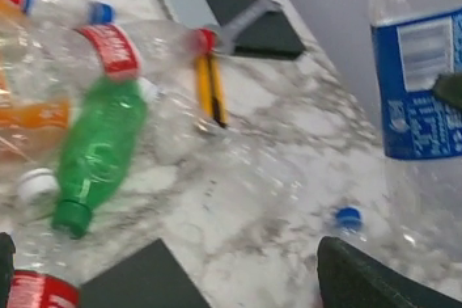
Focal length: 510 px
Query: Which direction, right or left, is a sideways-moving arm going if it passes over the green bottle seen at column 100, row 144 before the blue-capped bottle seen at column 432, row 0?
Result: right
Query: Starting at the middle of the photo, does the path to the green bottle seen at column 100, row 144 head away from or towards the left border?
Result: towards
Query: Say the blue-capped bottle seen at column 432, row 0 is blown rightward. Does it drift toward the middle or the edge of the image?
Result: the edge
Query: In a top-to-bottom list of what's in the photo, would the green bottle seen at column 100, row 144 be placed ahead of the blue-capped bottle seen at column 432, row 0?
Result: no
